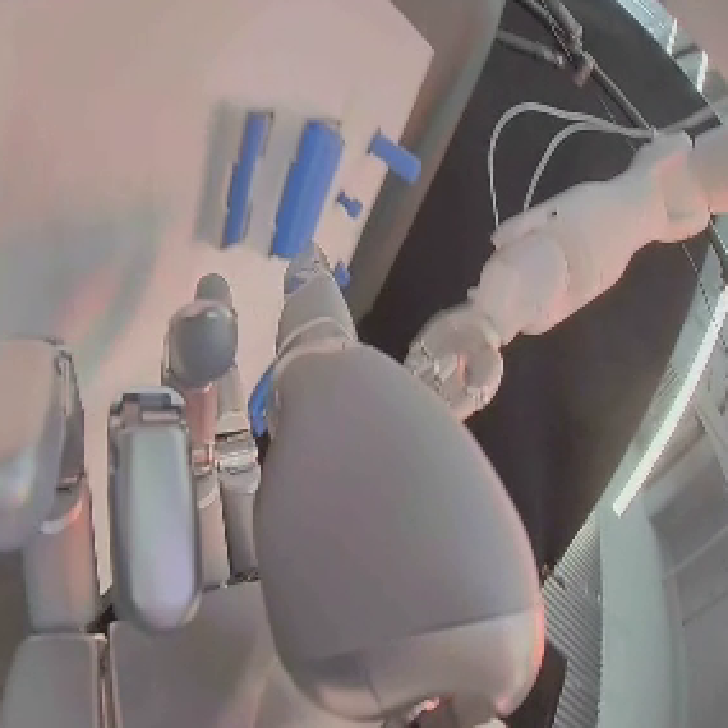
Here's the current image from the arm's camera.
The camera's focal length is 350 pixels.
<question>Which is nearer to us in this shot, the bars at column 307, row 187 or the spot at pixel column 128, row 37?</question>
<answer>the spot at pixel column 128, row 37</answer>
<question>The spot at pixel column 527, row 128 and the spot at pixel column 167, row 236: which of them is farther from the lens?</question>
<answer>the spot at pixel column 527, row 128</answer>
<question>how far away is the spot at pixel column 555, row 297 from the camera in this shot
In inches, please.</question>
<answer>about 14 in</answer>
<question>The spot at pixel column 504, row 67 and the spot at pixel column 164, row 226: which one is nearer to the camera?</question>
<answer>the spot at pixel column 164, row 226</answer>
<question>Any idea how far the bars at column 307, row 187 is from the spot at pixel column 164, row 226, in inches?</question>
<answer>about 3 in</answer>
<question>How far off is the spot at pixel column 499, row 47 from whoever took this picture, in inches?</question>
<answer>about 24 in</answer>
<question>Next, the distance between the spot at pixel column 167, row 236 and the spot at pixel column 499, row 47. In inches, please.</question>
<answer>about 31 in</answer>
